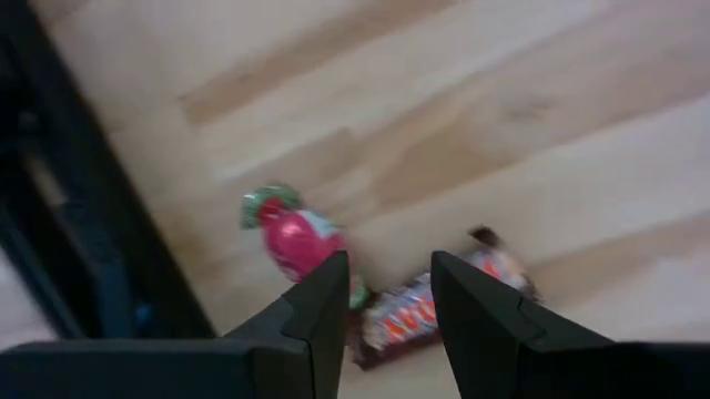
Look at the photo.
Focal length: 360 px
Operator: Starting at the pink wrapped sweet at pixel (295, 239) in the picture, which horizontal direction leads away from the small bar at pixel (411, 316), left or right?
Robot: Left.
Operator: With y pointing up, when moving the mouse from the pink wrapped sweet at pixel (295, 239) to the small bar at pixel (411, 316), is the vertical offset negative or positive?
Robot: Negative.
Operator: Suppose the frame gets spun around a half turn. Would the small bar at pixel (411, 316) then be to the right or left of the pink wrapped sweet at pixel (295, 239)?
Robot: Left.
